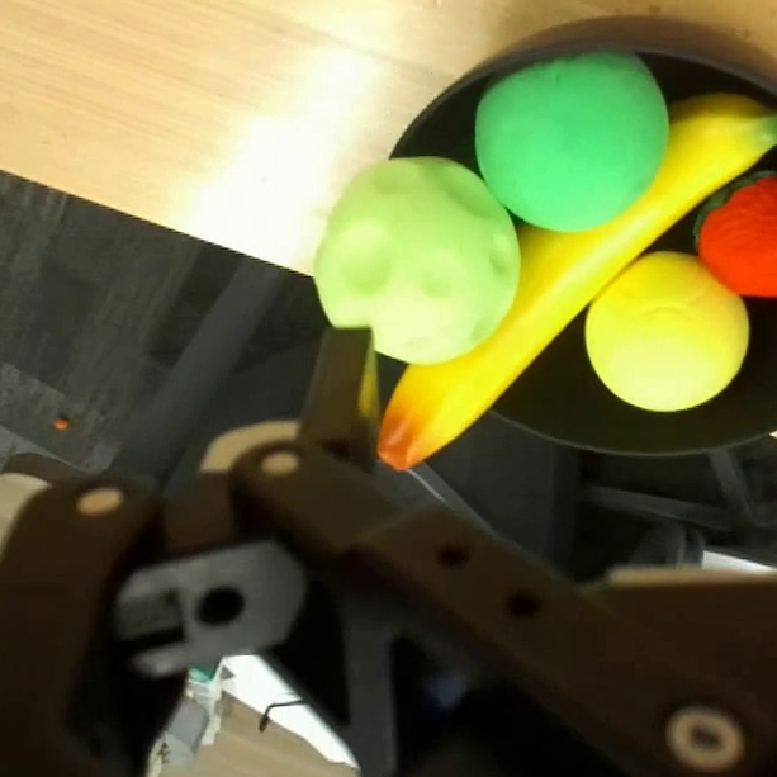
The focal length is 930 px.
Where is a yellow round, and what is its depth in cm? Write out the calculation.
Position in the image: (664, 328)
Edges: (611, 391), (719, 283)
Size in pixels = sqrt((719 - 611)^2 + (391 - 283)^2) = 153 px
Real size: about 5.6 cm
Depth = focal length * real size / size in pixels = 930 * 5.6 / 153 = 34.0 cm
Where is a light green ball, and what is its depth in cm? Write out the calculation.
Position in the image: (574, 113)
Edges: (479, 166), (667, 121)
Size in pixels = sqrt((667 - 479)^2 + (166 - 121)^2) = 193 px
Real size: about 6.1 cm
Depth = focal length * real size / size in pixels = 930 * 6.1 / 193 = 29.4 cm
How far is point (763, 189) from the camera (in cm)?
31.4
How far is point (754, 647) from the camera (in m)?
0.085
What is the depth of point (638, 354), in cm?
33.9
